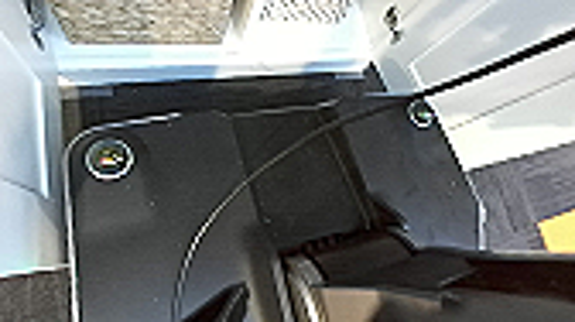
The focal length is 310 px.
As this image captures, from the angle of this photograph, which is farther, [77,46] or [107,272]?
[77,46]

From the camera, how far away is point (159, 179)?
413 millimetres

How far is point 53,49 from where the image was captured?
584 mm

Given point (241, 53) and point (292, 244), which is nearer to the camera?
point (292, 244)

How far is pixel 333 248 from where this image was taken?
400mm

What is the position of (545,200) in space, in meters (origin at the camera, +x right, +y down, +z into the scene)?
(0.944, 0.111, 1.099)

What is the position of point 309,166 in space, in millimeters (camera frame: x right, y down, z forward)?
(45, -6, 532)

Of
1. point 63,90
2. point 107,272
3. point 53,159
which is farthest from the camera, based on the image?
point 63,90

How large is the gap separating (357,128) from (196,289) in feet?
1.218

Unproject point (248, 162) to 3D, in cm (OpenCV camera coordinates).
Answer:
(-5.8, -1.1, 50.2)

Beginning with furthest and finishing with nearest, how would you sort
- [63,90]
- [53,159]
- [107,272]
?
[63,90] → [53,159] → [107,272]

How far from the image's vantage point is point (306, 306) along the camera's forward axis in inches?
14.01

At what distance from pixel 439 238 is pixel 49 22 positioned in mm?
819

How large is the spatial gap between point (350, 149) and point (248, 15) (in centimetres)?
37.6

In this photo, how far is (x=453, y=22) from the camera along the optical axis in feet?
2.203

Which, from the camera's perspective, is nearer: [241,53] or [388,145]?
[388,145]

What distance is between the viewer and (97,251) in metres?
0.362

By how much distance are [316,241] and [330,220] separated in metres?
0.043

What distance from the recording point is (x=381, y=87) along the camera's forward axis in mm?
966

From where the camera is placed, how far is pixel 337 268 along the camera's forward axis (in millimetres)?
357

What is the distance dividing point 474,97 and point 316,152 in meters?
0.412

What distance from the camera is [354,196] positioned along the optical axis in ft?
1.724

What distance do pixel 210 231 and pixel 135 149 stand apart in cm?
15.2
